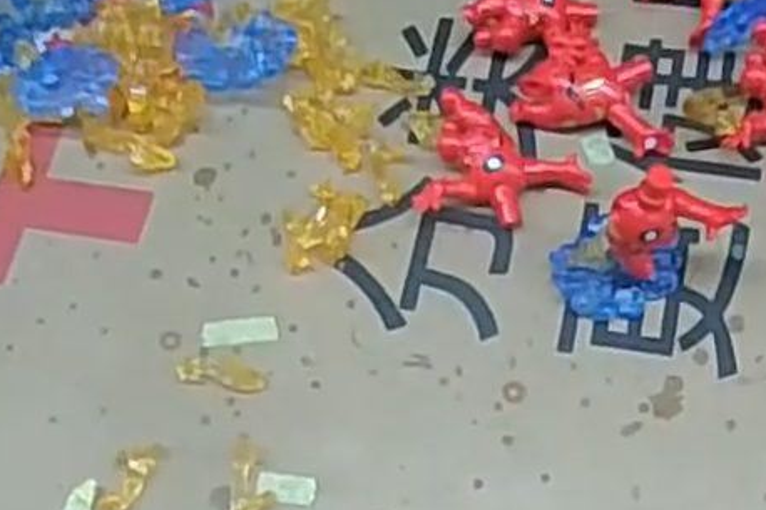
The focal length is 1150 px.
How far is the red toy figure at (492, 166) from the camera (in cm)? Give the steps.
Endpoints: (435, 148), (591, 187)
Actual span: about 4.7 cm
Span in pixels = sqrt((591 - 435)^2 + (187 - 148)^2) = 161 px
Distance = focal length * actual span / span in pixels = 1150 * 4.7 / 161 = 33.6 cm
